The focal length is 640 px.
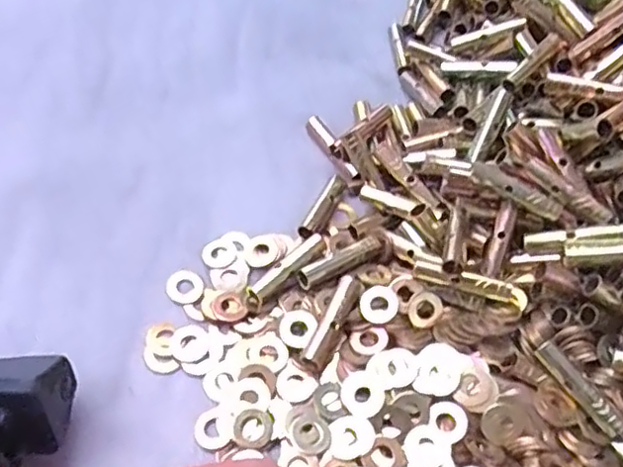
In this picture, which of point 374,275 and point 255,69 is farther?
point 255,69

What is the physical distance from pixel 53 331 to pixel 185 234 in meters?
0.074

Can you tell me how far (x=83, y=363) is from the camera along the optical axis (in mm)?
263

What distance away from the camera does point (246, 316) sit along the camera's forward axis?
288mm

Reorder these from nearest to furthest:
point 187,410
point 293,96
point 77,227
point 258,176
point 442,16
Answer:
1. point 187,410
2. point 77,227
3. point 258,176
4. point 293,96
5. point 442,16

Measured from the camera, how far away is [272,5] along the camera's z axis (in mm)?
414

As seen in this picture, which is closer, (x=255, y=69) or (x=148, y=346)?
(x=148, y=346)

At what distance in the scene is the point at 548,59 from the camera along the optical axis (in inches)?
13.76

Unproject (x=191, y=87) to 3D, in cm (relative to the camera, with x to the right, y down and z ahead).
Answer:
(-6.6, -8.0, 35.2)

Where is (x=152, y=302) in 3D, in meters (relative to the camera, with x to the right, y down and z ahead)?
(-0.071, 0.031, 0.288)

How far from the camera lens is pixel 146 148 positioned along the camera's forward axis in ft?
1.058

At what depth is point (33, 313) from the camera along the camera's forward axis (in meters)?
0.267

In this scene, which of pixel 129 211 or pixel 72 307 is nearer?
pixel 72 307

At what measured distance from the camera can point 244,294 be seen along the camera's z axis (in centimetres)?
29.3

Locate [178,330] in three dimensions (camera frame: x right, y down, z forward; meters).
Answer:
(-0.058, 0.043, 0.281)

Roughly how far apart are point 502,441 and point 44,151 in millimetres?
241

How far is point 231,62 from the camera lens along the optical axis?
1.219ft

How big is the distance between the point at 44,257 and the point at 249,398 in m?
0.109

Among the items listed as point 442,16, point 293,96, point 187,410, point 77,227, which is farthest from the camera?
point 442,16

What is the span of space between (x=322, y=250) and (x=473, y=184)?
7.9cm

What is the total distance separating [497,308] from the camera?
284 mm

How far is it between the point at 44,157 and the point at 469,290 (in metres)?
0.205

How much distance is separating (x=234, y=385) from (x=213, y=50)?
0.657 feet
